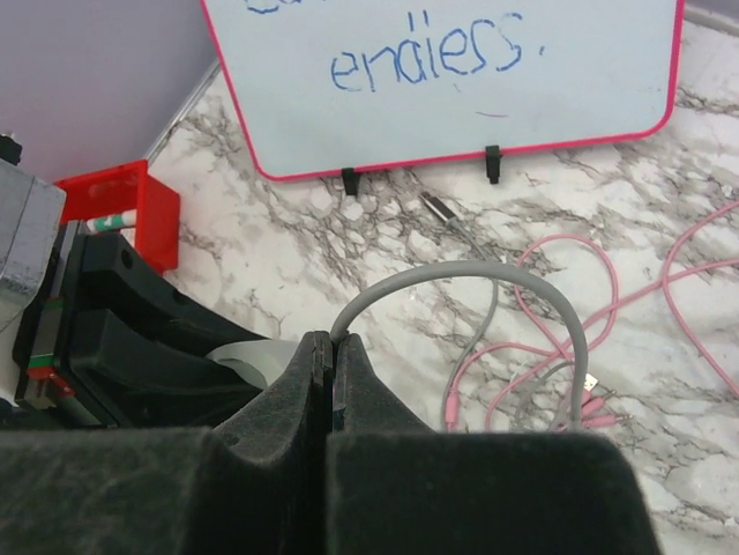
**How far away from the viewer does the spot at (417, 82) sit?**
19.0 inches.

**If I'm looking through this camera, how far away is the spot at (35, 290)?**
4.9 inches.

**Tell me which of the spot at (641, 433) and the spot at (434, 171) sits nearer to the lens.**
The spot at (641, 433).

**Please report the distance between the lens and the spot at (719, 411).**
16.5 inches.

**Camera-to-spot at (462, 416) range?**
18.7 inches.

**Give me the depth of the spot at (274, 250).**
22.8 inches.

